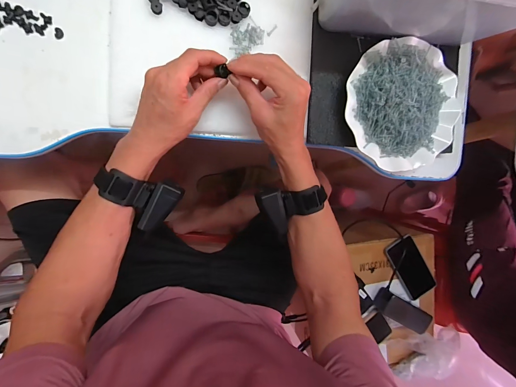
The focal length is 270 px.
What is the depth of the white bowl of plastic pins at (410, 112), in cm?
39.2
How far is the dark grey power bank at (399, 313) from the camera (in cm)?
66.1
